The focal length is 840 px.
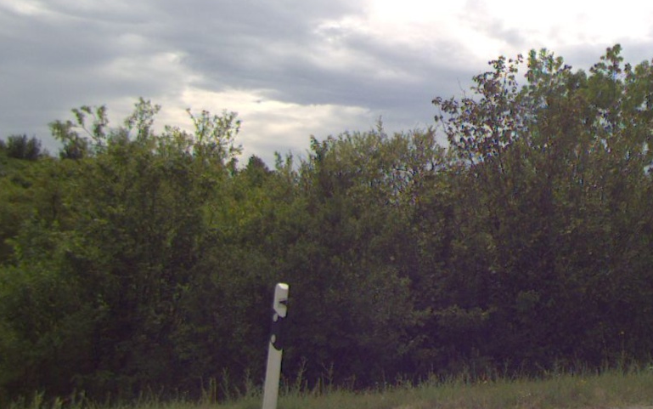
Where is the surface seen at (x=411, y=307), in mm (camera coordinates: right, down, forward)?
(1155, 1325, 11116)

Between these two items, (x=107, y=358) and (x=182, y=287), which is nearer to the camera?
(x=182, y=287)

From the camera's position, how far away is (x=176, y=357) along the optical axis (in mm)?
13237

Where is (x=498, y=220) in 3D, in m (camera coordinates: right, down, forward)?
(2.64, 0.23, 12.57)

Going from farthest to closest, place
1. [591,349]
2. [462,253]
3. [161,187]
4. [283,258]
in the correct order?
[161,187], [591,349], [462,253], [283,258]

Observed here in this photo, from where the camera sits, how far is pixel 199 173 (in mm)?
12833

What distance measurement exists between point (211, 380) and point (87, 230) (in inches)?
105

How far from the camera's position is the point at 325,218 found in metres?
11.6

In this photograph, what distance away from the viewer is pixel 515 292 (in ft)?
41.0

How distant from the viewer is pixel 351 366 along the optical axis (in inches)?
464

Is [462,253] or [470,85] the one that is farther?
[470,85]

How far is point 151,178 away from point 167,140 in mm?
1201

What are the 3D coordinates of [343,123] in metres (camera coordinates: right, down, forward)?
(0.43, -1.73, 18.92)

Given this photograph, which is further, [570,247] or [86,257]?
[570,247]

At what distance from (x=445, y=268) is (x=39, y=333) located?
19.1ft

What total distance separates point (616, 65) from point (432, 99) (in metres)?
10.5

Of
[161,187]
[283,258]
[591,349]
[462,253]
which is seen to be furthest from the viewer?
[161,187]

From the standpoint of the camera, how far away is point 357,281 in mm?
12674

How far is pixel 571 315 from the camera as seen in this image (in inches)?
521

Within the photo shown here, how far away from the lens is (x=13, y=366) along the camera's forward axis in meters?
11.6

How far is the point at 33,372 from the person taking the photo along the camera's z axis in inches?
463

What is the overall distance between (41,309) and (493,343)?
6620 millimetres

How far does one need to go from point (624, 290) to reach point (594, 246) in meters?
0.85
